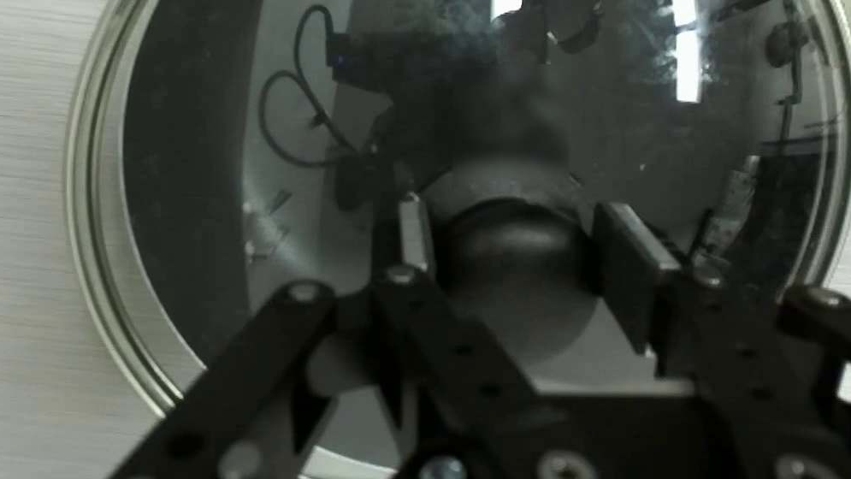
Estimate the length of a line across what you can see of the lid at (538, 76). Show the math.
Actual size ≈ 25.1 cm
Opposite edges: (68, 161), (844, 22)
Size in the image = √((844 - 68)² + (161 - 22)²) = 788 px
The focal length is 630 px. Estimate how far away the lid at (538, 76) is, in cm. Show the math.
Depth = focal length × actual size / size in the image = 630 × 25.1 / 788 = 20.1 cm
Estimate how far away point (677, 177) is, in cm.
21.3
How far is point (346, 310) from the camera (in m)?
0.122
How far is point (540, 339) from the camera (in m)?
0.163
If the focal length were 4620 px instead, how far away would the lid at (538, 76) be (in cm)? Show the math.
Depth = focal length × actual size / size in the image = 4620 × 25.1 / 788 = 147.2 cm
